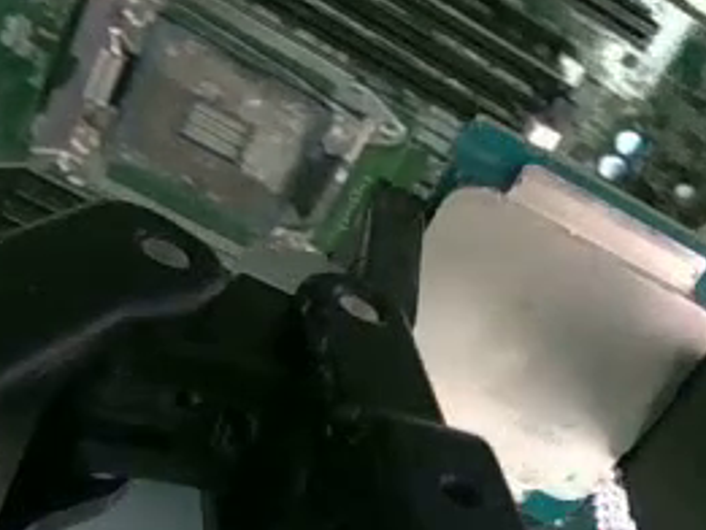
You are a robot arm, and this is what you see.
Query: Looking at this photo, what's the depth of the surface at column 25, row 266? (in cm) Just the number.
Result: 9.7
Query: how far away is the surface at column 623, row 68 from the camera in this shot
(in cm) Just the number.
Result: 32.9
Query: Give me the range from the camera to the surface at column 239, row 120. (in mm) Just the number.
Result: 350
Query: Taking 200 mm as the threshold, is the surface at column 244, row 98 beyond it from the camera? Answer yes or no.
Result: Yes
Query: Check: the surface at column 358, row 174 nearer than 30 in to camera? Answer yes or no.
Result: Yes
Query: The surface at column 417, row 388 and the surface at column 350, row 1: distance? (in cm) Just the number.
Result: 24.6
